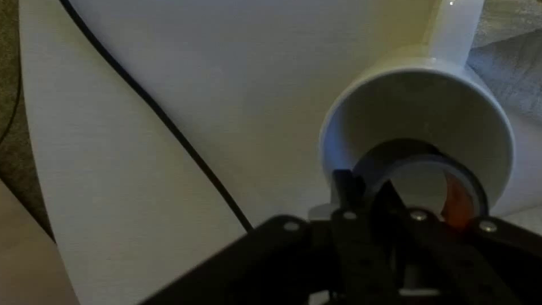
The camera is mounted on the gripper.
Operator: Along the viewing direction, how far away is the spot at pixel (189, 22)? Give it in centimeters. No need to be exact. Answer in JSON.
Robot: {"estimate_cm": 31}
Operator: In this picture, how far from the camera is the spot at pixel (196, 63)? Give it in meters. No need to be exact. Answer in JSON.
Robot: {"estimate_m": 0.32}
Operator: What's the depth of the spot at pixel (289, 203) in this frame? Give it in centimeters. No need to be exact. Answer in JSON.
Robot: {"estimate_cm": 35}
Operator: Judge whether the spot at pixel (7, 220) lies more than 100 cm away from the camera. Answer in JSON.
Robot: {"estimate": true}
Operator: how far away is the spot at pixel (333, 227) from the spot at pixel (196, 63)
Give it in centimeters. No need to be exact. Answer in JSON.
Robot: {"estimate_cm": 23}
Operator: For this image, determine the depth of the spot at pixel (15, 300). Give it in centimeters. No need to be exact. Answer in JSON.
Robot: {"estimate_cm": 141}
